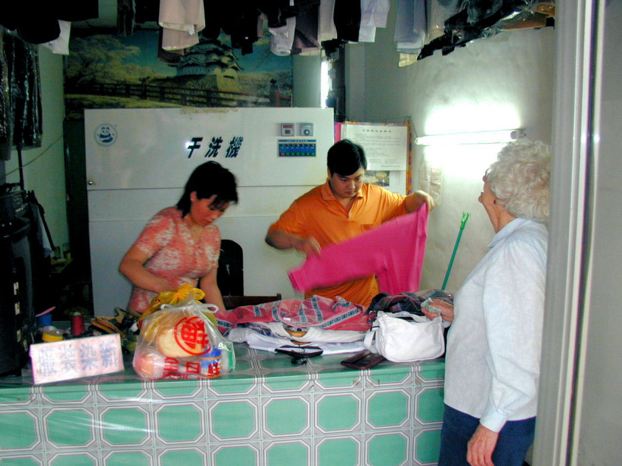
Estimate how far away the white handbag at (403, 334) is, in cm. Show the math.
Edge pixels: (363, 340), (444, 342)
Real span ≈ 29.7 cm
Span in the image = √((444 − 363)² + (342 − 340)²) = 81 px
Focal length ≈ 500 px
Distance from the camera = focal length × real span / span in the image = 500 × 29.7 / 81 = 183.3 cm
